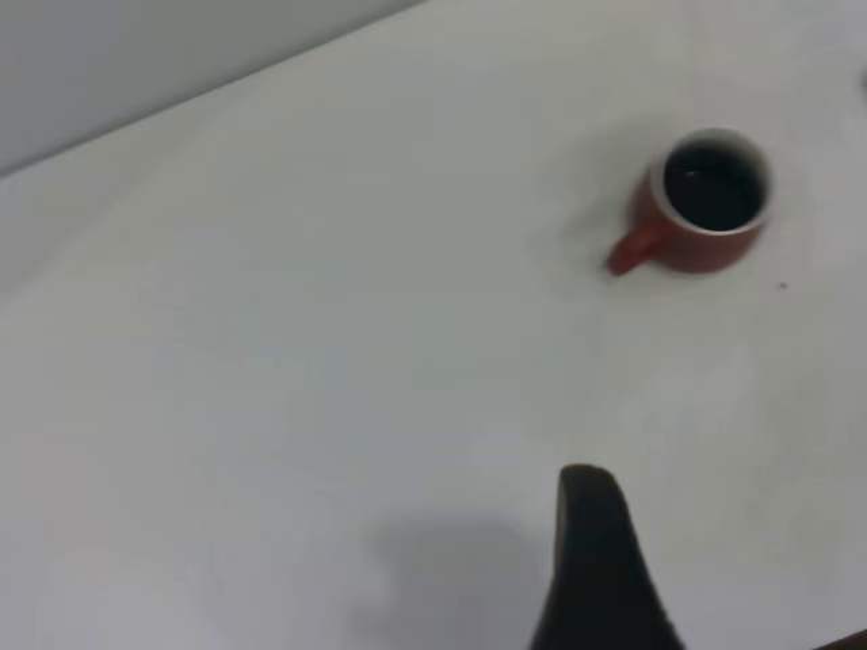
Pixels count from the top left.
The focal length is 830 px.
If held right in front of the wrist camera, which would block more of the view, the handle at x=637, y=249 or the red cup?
the red cup

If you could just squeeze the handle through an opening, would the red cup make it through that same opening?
no

